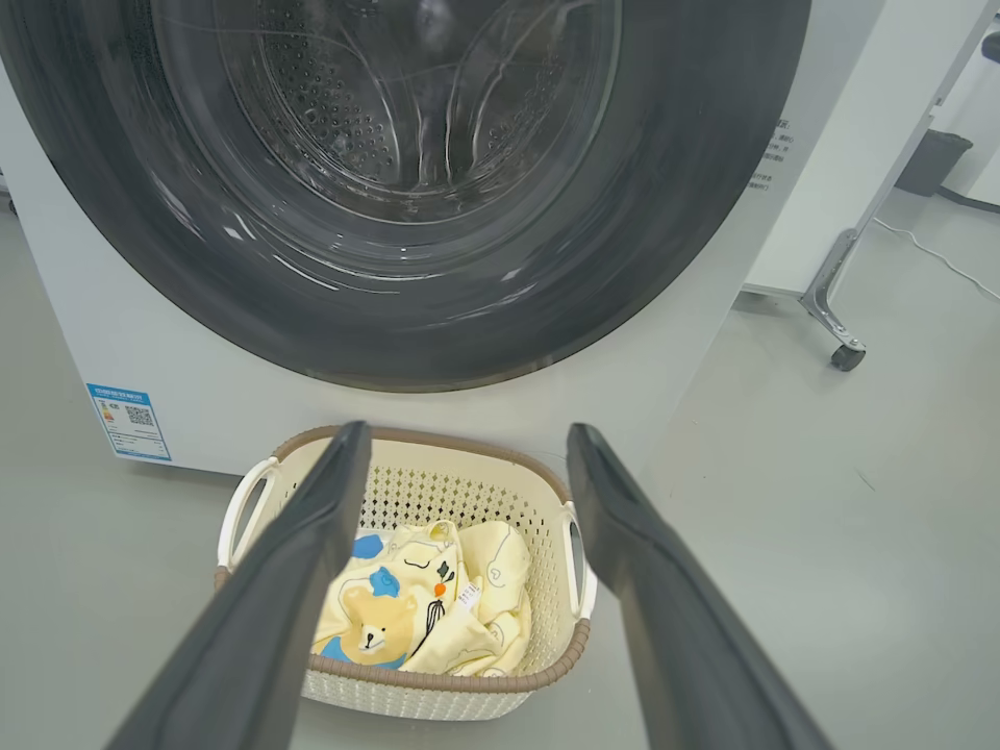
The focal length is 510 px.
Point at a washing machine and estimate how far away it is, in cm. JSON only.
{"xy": [399, 211], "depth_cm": 41.8}
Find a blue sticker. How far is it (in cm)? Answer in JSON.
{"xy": [121, 404], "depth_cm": 52.4}
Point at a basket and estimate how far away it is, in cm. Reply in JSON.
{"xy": [469, 482], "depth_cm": 54.2}
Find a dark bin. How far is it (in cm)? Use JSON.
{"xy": [941, 149], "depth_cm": 259.3}
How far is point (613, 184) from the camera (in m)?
0.337
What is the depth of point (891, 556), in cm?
67.1
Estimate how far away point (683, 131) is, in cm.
30.5
